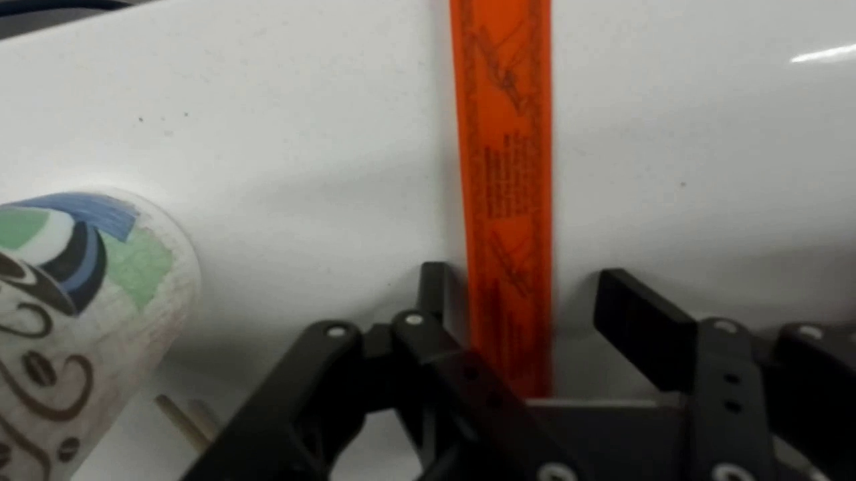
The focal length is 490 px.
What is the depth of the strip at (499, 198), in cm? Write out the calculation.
Actual size ≈ 2.7 cm
Edge pixels: (463, 199), (552, 198)
Apparent size = √((552 - 463)² + (199 - 198)²) = 89 px
Depth = focal length × actual size / apparent size = 490 × 2.7 / 89 = 14.9 cm
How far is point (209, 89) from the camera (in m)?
0.144
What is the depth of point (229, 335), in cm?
17.7
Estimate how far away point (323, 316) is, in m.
0.171
